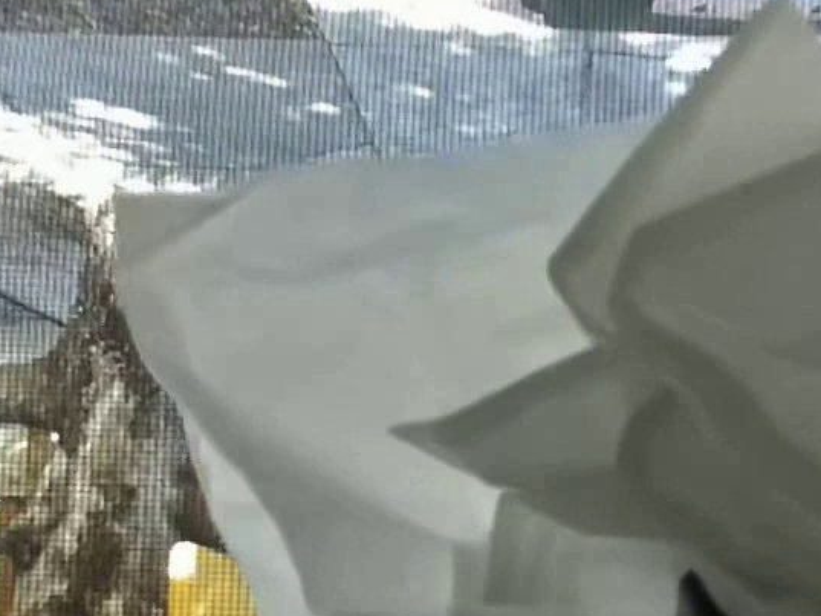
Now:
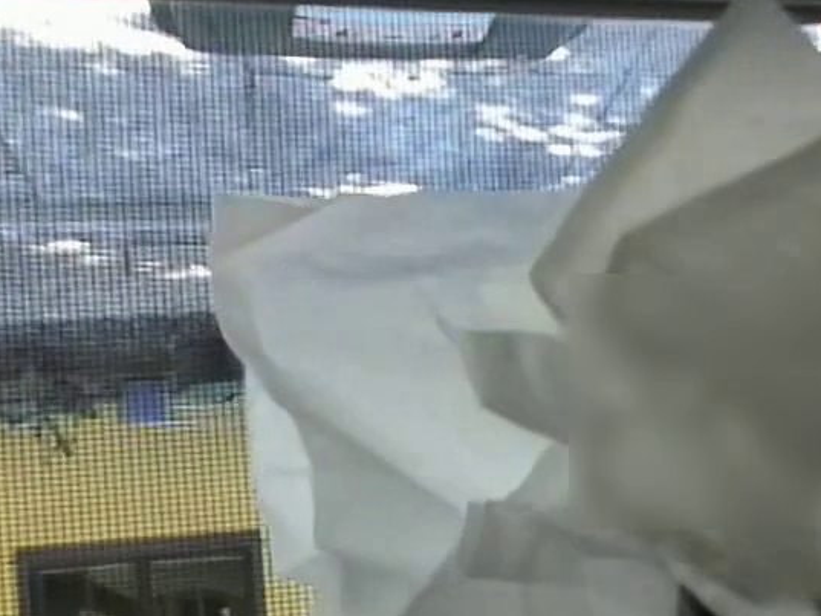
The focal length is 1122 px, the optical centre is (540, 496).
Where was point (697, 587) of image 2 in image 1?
moved
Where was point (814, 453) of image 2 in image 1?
moved
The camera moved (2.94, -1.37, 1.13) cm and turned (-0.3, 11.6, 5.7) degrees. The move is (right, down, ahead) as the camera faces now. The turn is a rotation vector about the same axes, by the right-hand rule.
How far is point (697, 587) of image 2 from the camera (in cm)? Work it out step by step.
In image 1: it moved, so can't triangulate
Depth by eye ≈ 15.1 cm
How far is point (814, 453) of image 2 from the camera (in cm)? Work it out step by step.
In image 1: it moved, so can't triangulate
Depth by eye ≈ 14.7 cm
